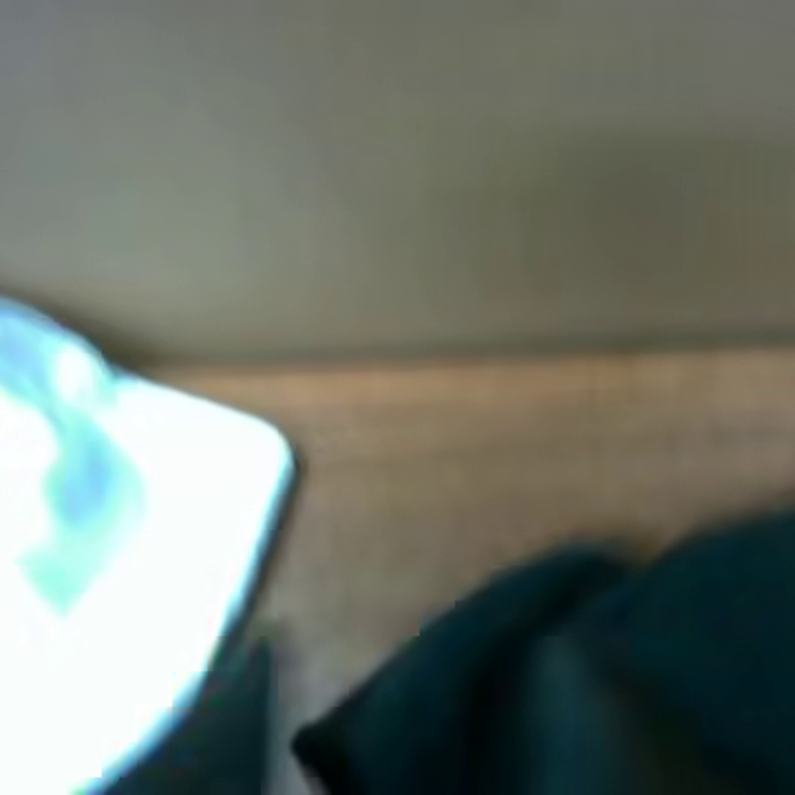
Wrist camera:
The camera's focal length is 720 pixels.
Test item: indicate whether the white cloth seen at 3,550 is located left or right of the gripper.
Left.

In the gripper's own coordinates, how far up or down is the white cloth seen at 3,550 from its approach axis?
Down 2.6 centimeters.

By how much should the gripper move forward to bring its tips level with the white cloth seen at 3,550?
5.3 centimeters.

